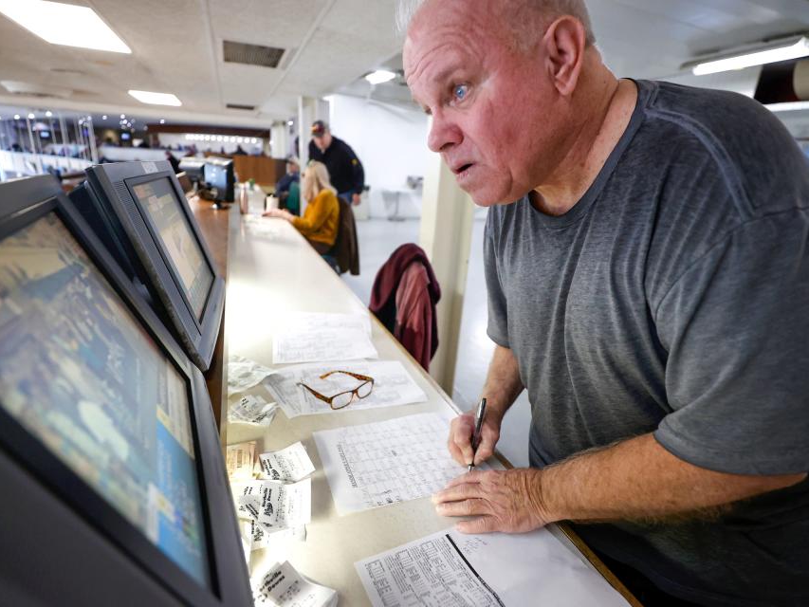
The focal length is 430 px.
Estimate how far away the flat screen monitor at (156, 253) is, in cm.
76.4
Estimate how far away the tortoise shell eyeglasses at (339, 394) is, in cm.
108.7
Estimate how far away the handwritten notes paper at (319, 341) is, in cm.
141.8
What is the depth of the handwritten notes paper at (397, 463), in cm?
86.9
